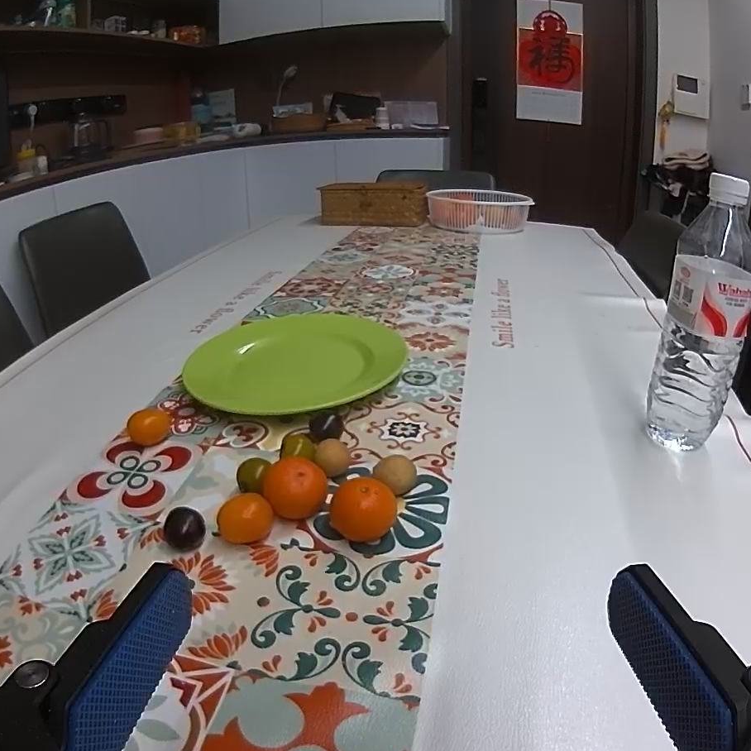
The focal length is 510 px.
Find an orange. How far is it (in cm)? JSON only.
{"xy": [294, 485], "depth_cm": 30.9}
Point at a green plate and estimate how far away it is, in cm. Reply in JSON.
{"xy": [312, 362], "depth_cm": 51.3}
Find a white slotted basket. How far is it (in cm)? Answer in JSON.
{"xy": [455, 209], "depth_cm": 110.8}
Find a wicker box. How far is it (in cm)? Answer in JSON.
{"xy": [344, 202], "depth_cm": 118.9}
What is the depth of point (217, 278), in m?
0.829
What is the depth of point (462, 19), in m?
1.857
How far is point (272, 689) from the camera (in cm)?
21.7
